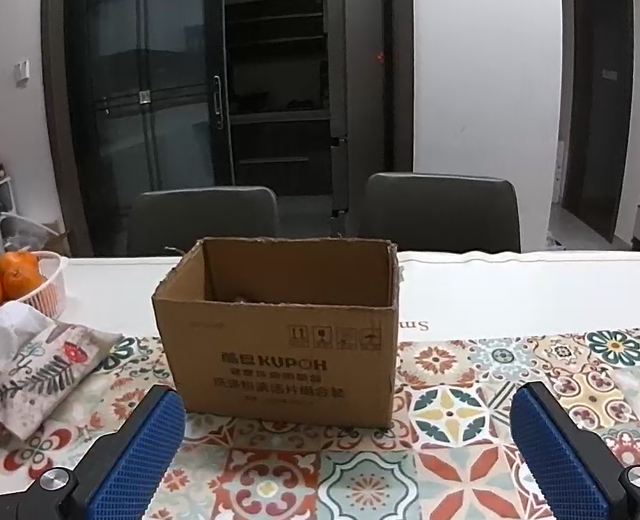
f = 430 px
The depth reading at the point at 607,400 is 39.9 cm.
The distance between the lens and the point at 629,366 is 44.6 cm.
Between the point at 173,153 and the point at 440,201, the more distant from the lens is the point at 173,153.
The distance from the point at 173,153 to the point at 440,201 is 121.2 cm.
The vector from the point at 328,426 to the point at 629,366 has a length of 40.0 cm.
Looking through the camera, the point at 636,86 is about 210.9 cm away.
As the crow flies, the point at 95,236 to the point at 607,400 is 208.0 cm.
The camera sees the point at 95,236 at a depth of 188.8 cm.
